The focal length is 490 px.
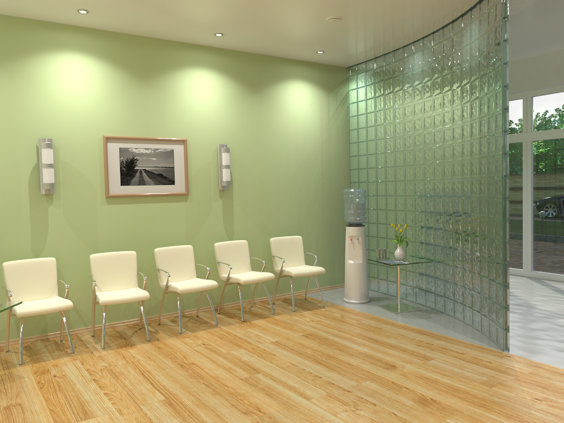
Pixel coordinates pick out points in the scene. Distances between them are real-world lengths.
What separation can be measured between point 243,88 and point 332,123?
156 cm

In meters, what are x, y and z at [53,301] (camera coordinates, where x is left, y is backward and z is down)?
(2.21, -4.72, 0.87)

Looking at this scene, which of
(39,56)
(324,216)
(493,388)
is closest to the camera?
(493,388)

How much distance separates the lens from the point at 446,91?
5.61 metres

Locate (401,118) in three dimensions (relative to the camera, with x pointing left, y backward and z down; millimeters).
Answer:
(-1586, -6496, -1242)

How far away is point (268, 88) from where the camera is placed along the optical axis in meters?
6.66

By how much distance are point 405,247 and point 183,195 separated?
298cm

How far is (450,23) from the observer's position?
5.49 meters

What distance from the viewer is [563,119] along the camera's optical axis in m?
7.41

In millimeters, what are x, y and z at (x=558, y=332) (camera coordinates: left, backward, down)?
(-2820, -4976, 1237)

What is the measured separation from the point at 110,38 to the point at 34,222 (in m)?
2.19

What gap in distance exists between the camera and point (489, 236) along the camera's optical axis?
15.6ft

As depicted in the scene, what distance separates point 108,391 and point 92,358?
870 millimetres

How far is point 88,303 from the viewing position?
5.43m

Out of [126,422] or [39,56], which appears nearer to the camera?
[126,422]

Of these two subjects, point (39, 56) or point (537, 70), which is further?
point (537, 70)

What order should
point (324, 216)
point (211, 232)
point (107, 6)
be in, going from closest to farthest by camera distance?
point (107, 6) → point (211, 232) → point (324, 216)

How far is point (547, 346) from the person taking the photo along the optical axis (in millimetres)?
4570

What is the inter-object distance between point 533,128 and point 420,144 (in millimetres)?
2840

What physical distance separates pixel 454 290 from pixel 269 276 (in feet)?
7.05

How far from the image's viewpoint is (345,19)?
5.28 metres

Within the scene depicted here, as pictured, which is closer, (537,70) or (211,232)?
(211,232)

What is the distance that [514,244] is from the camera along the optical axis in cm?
815
